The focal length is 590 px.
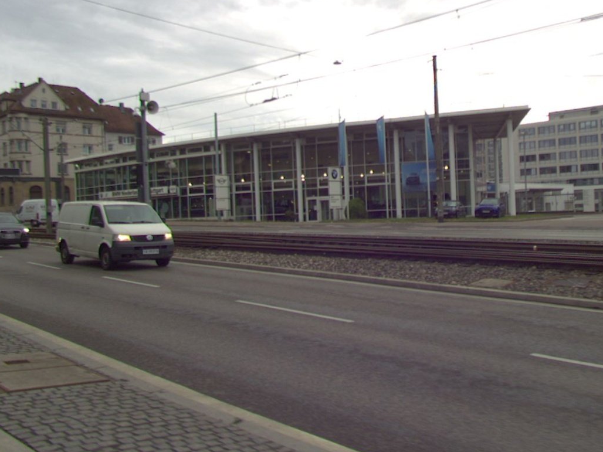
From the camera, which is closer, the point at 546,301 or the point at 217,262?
the point at 546,301

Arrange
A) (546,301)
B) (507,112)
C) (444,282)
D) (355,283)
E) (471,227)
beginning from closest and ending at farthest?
(546,301) → (444,282) → (355,283) → (471,227) → (507,112)

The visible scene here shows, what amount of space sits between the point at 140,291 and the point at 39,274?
5.98 meters

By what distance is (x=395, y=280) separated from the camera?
13.3m

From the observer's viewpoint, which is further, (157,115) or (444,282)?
(157,115)

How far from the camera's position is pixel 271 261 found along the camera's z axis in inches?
722

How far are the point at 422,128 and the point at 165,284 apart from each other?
43.6m

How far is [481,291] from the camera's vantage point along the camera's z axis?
11.5 metres

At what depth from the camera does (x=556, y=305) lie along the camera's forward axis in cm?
1009

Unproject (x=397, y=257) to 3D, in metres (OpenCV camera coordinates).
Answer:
(2.74, 0.87, 16.38)

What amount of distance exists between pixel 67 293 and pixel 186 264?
21.4 feet

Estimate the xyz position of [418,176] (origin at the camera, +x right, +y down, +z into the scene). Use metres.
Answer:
(10.85, -4.39, 52.96)

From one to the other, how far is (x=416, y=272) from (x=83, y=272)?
9936mm

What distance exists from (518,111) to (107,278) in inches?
1596

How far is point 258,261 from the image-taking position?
18552 mm

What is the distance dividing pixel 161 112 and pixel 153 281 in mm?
9653

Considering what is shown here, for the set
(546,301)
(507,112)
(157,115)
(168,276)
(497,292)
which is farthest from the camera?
(507,112)

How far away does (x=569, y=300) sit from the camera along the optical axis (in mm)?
10144

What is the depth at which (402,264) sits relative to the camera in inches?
617

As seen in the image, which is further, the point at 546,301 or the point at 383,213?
the point at 383,213

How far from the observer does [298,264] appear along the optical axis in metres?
16.8

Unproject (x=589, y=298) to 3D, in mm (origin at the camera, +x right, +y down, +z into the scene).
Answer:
(5131, 1267, 9950)

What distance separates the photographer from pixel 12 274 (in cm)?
1831
